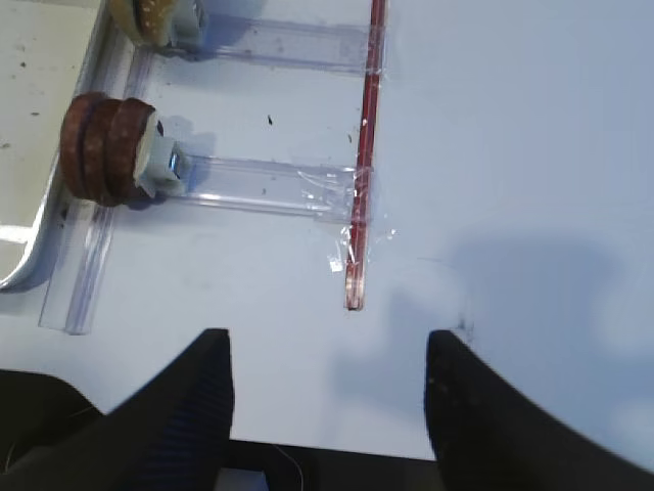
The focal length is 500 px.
**Question:** Range to the spot at pixel [440, 85]? Round it. Don't use digits.
**Answer:** Thirty-six centimetres

**Question:** please estimate depth for the spot at pixel [11, 142]
Round it. Don't use digits.
**Answer:** Thirty-four centimetres

**Question:** what's the real distance the spot at pixel [11, 142] to the spot at pixel [310, 163]
Round it. Don't use digits.
**Answer:** Twenty centimetres

**Question:** Camera-to-spot at pixel [310, 163] range? Round it. Don't use digits.
**Answer:** Thirty-four centimetres

